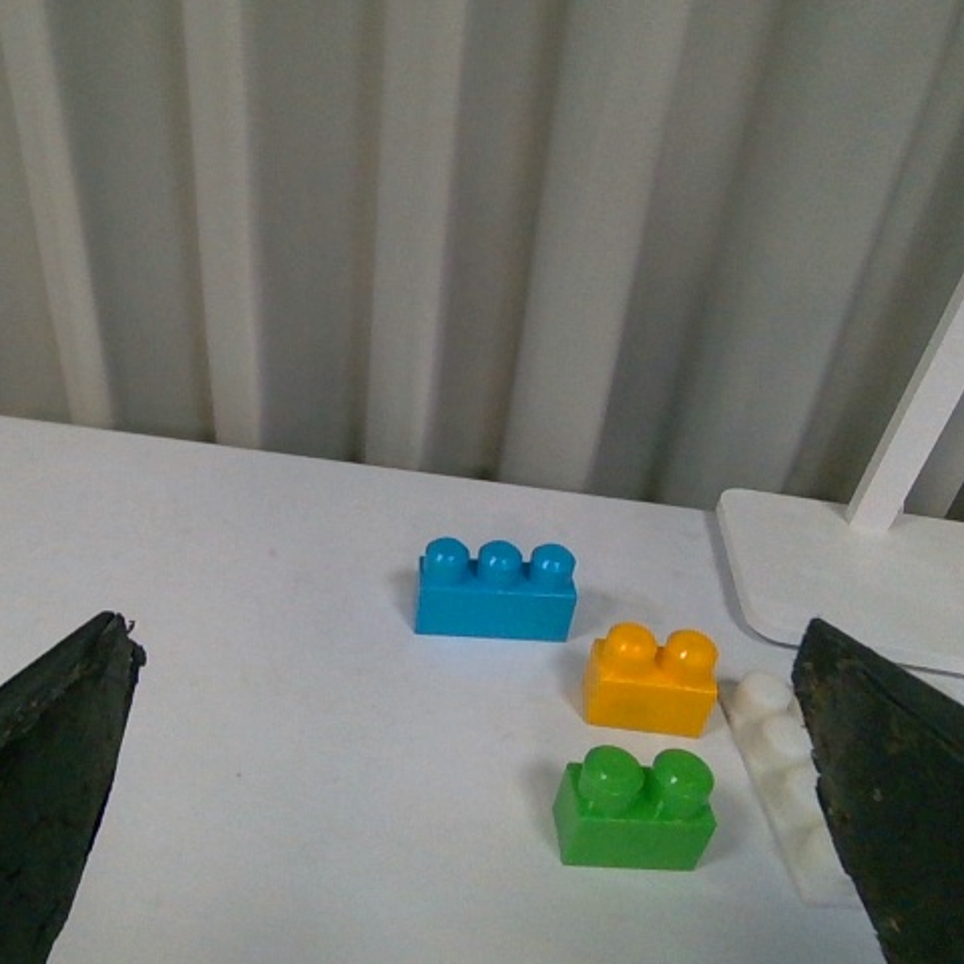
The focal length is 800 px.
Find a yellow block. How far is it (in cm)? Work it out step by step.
Position in the image: (653, 677)
Edges: (586, 671), (717, 686)
Span in pixels = √((717 − 586)² + (686 − 671)²) = 132 px
Physical span ≈ 7.0 cm
Distance = focal length × physical span / span in pixels = 800 × 7.0 / 132 = 42.4 cm
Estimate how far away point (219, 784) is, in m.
0.411
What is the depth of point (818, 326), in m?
0.604
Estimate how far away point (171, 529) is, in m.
0.597
